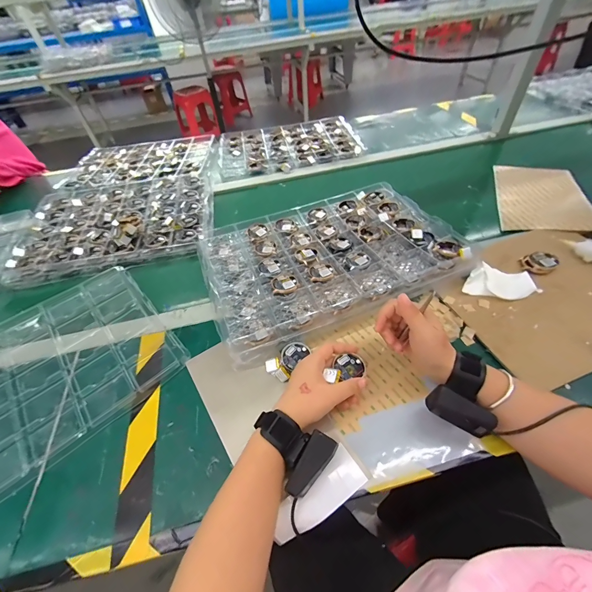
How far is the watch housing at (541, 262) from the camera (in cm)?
50.5
